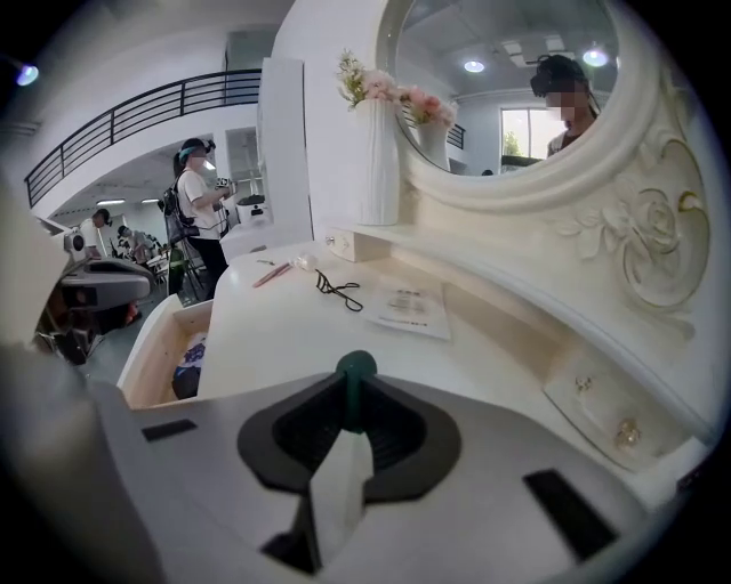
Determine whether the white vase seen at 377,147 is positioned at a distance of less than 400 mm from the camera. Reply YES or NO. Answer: YES.
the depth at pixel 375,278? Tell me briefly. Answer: Along the camera's viewing axis, pixel 375,278 is 321 mm out.
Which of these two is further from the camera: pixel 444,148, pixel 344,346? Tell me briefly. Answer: In this photo, of pixel 444,148 and pixel 344,346, the more distant one is pixel 444,148.
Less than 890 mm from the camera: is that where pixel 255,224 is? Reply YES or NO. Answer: NO.
